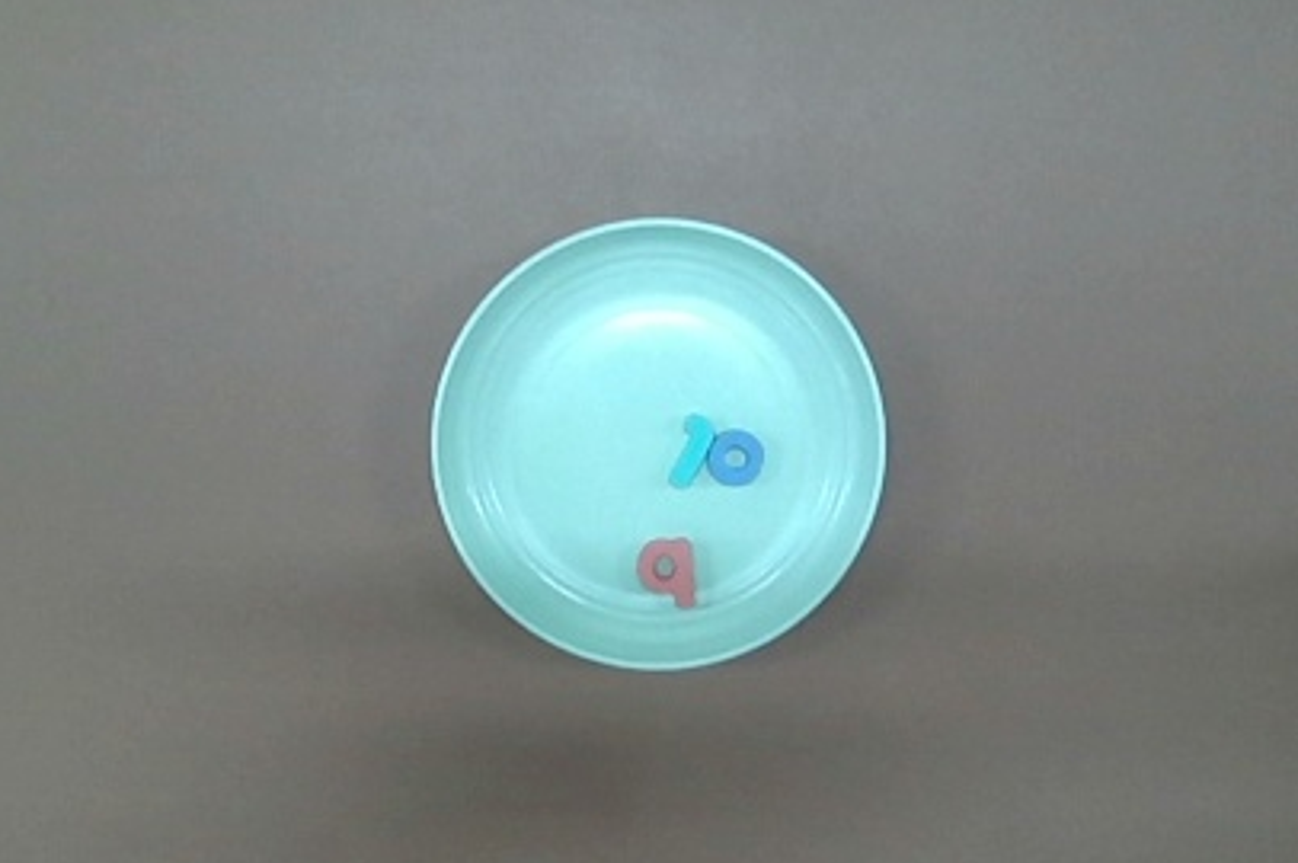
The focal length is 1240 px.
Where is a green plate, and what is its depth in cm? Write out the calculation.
Pixel: (656, 337)
Endpoints: (433, 445), (883, 445)
Span in the image = 883 - 433 = 450 px
Real span ~ 19.7 cm
Distance = focal length * real span / span in the image = 1240 * 19.7 / 450 = 54.3 cm
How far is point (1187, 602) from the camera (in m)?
0.573
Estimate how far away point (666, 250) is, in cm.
53.8
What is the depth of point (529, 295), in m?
0.540
